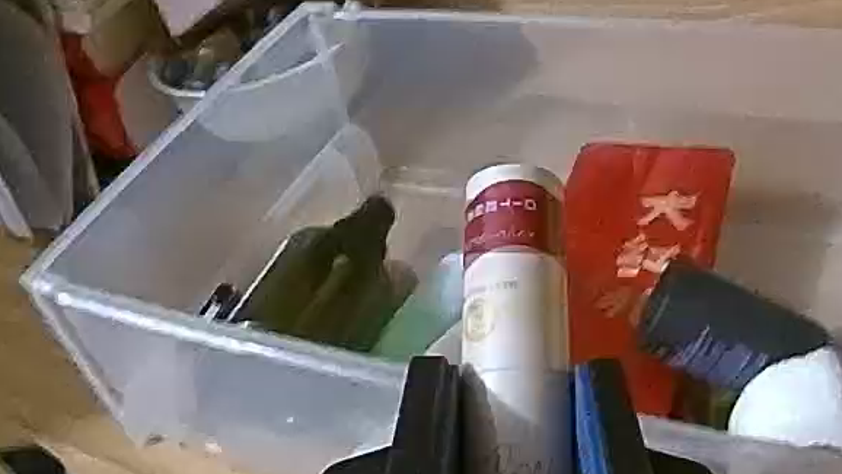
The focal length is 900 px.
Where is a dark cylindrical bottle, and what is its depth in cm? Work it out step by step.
Pixel: (726, 330)
Opposite edges: (647, 296), (777, 361)
Size in the image = √((777 - 647)² + (361 - 296)²) = 145 px
Physical size ≈ 3.6 cm
Depth = focal length · physical size / size in the image = 900 · 3.6 / 145 = 22.3 cm
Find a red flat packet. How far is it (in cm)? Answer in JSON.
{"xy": [653, 235], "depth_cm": 26.9}
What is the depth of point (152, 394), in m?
0.249
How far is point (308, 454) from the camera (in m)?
0.230
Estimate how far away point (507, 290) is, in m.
0.124
